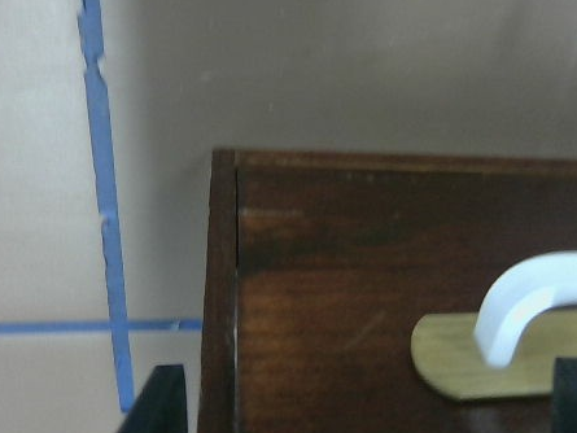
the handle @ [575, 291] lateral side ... Right
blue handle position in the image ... No blue handle in view
